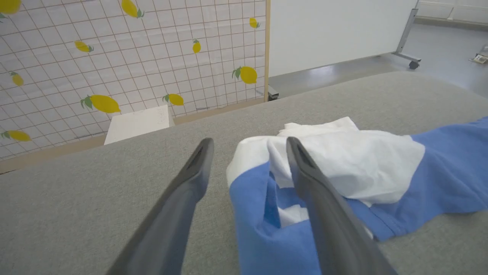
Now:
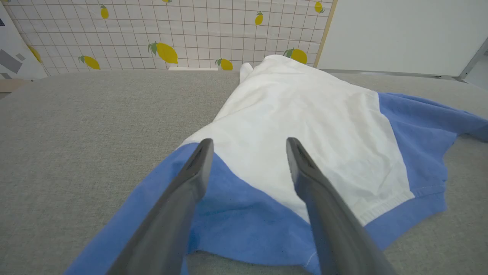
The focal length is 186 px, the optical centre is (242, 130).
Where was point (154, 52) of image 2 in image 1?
[90, 106]
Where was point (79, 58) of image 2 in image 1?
[2, 134]
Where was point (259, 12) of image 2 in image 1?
[194, 40]
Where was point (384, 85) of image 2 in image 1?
[334, 105]
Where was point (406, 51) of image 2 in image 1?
[345, 41]
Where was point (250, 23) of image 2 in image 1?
[188, 52]
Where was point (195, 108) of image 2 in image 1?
[128, 219]
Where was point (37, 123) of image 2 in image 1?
out of view
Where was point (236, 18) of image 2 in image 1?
[171, 51]
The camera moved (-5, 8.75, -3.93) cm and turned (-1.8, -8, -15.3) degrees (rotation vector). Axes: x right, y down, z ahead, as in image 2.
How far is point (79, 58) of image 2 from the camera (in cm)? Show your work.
Match in image 1: (2, 134)
Lens distortion: too large to triangulate
Depth by eye ≈ 77.9 cm
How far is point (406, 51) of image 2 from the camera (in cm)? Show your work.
Match in image 1: (345, 41)
Lens distortion: too large to triangulate
Depth by eye ≈ 103.6 cm
